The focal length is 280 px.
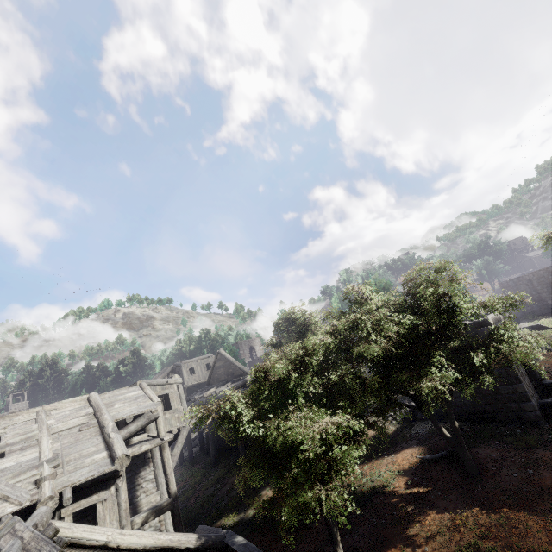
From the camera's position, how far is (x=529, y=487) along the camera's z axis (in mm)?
9211

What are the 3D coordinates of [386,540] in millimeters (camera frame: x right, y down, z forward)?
(3843, 9167, 9570)

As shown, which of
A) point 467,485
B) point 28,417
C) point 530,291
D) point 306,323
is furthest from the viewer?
point 530,291

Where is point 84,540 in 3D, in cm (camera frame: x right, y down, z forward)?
(-481, 666, 695)

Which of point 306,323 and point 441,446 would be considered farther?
point 306,323

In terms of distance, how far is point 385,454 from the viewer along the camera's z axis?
14766 millimetres

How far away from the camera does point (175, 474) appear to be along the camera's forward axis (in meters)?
25.7

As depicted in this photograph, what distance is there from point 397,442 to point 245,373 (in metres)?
13.0

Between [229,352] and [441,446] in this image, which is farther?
[229,352]

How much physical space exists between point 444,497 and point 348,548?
4059mm

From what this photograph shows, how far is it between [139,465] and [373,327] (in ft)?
47.2

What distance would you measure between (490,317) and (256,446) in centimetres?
1355

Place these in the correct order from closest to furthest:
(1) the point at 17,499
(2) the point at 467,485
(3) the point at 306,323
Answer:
(1) the point at 17,499 < (2) the point at 467,485 < (3) the point at 306,323

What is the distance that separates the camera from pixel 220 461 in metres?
23.4

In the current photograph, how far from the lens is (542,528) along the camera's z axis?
7734 mm

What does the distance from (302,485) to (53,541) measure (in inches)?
221

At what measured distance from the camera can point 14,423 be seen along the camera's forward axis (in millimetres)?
12328

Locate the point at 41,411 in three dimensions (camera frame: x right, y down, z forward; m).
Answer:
(-11.15, 6.47, 13.14)

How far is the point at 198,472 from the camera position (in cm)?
2234

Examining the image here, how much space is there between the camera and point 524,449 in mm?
11172

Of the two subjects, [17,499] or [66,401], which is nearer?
[17,499]

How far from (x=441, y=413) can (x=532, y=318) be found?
3330 centimetres

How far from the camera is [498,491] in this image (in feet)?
30.9
